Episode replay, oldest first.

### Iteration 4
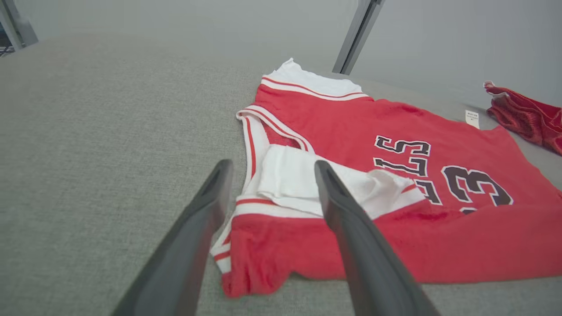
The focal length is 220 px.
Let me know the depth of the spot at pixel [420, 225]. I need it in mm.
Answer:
Maybe 175 mm.
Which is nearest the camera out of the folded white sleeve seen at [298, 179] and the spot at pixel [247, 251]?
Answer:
The spot at pixel [247, 251] is closer.

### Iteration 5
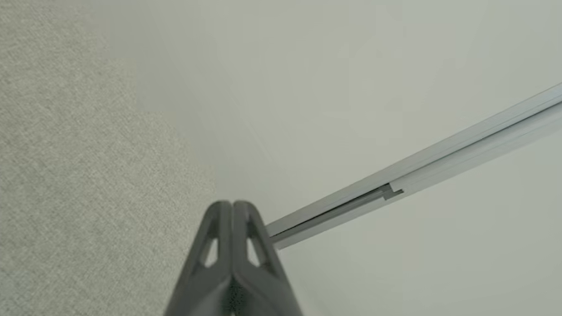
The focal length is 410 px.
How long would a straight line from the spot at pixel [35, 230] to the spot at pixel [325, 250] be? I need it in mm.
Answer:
~682 mm
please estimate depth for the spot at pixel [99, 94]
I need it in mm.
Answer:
302 mm from the camera.
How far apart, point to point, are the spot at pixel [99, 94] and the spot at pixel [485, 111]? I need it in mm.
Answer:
approx 605 mm
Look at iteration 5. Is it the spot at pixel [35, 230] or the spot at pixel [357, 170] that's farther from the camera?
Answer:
The spot at pixel [357, 170] sits farther back.
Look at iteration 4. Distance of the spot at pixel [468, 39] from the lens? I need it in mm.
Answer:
Depth: 660 mm.
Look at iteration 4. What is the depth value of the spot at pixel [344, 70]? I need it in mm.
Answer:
The camera is 743 mm from the spot at pixel [344, 70].
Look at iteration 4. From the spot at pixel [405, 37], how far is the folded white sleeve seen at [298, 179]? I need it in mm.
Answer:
I get 725 mm.
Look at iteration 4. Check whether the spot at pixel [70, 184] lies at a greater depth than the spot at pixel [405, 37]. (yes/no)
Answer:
No.
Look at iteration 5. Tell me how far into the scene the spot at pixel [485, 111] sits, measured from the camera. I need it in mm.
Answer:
Close to 688 mm.
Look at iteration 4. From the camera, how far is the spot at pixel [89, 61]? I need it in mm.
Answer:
278 mm.
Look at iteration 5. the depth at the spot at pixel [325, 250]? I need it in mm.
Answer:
It's about 820 mm away.
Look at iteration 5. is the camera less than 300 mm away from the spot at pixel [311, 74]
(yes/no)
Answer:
No.
